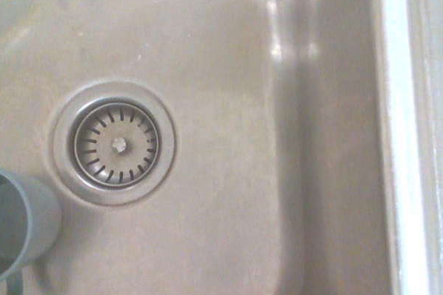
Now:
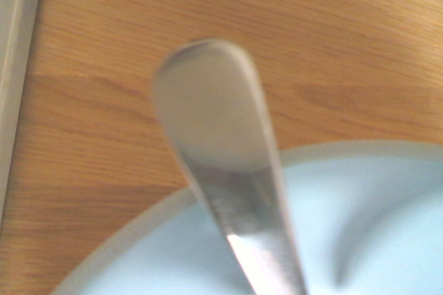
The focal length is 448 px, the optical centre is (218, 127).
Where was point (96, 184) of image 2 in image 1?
out of view
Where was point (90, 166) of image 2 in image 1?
out of view
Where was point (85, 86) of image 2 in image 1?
out of view
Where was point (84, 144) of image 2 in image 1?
out of view
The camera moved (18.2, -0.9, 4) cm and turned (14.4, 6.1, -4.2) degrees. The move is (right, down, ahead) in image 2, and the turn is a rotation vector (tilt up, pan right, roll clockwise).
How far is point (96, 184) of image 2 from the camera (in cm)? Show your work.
In image 1: out of view, so can't triangulate
Depth ≈ 21.4 cm
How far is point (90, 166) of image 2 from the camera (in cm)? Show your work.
In image 1: out of view, so can't triangulate
Depth ≈ 21.7 cm
